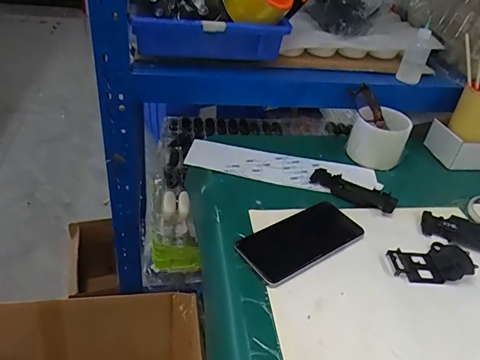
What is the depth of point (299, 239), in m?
0.483
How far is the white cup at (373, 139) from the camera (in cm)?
64.1
